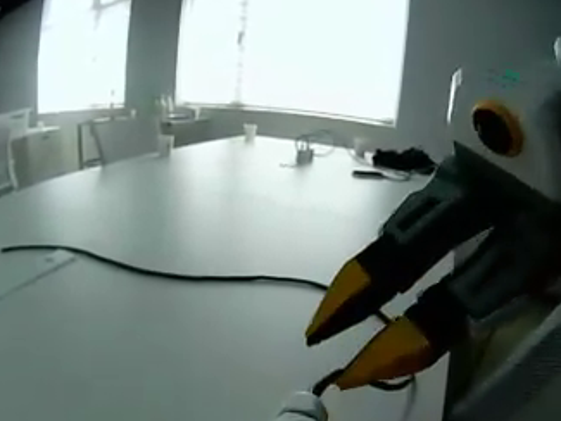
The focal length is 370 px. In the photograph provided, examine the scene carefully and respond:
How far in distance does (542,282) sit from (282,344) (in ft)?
0.966

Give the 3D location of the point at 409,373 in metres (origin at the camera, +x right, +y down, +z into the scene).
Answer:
(0.060, 0.074, 0.150)

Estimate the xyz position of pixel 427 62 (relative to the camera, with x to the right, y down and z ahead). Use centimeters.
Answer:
(95.0, -102.0, 217.6)

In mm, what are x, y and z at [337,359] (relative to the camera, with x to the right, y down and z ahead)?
(61, 158, 365)

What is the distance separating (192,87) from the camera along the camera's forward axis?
3.116 meters

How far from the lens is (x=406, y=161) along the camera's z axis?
1.618 metres

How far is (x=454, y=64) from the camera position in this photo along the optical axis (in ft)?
6.856

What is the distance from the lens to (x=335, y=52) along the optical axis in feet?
8.252

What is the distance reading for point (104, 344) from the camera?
1.161ft

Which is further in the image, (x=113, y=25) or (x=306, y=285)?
(x=113, y=25)

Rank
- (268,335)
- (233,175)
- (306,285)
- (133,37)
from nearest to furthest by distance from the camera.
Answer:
(268,335) → (306,285) → (233,175) → (133,37)

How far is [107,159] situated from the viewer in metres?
1.464

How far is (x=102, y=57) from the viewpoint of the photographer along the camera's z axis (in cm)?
345.5

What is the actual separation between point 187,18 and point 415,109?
214.7 cm

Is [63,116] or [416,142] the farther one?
[63,116]

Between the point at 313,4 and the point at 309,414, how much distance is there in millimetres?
2909

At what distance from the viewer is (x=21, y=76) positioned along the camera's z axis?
4.121 meters

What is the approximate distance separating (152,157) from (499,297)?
143.2 cm

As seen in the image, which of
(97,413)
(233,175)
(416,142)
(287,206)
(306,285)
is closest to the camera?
(97,413)

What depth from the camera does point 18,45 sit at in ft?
13.333

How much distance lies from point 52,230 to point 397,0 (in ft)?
8.307

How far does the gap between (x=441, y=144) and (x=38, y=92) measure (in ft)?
15.916

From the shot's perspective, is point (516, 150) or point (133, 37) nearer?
point (516, 150)
